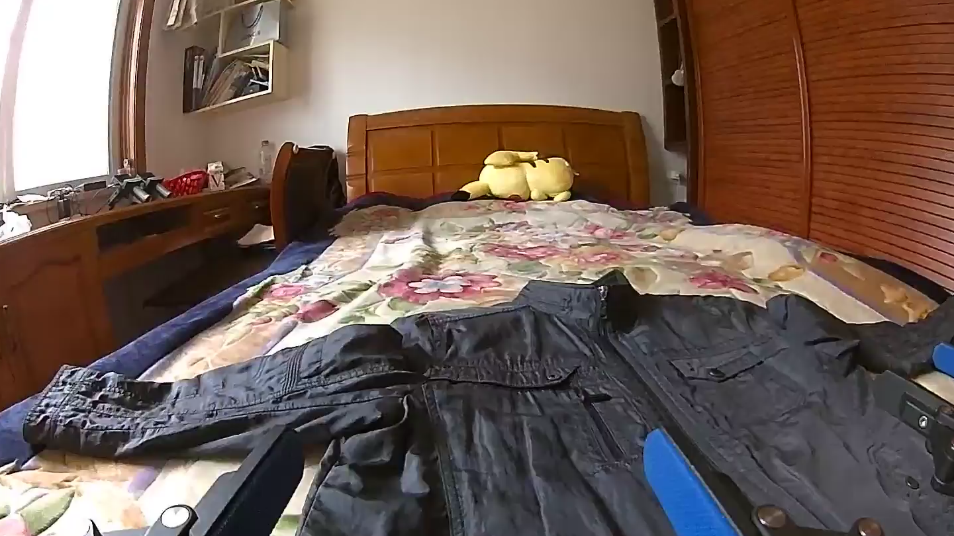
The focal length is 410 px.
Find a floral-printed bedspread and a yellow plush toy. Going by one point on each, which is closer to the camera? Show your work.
Floral-printed bedspread: at (440, 276), depth ≈ 76.0 cm
Yellow plush toy: at (510, 172), depth ≈ 156.2 cm
Depths: 76.0 < 156.2
Closer: floral-printed bedspread
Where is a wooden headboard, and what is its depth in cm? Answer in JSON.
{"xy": [422, 151], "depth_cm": 175.9}
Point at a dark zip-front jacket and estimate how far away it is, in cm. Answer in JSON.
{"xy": [480, 503], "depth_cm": 23.3}
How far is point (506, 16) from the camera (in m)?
1.630
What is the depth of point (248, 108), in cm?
172.0
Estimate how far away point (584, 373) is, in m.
0.392
